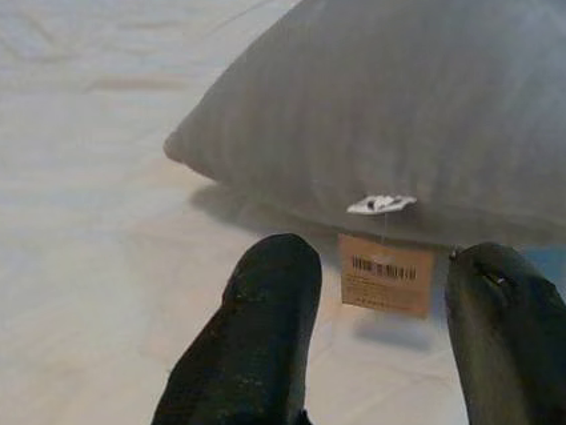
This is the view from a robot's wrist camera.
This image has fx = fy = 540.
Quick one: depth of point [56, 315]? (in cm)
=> 35.6 cm
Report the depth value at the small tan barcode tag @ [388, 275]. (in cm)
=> 25.1 cm
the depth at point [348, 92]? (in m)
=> 0.250 m
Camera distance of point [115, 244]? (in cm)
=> 39.0 cm
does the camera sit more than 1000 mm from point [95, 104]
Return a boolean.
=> false
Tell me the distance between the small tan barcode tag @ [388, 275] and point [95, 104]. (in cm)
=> 39.0 cm
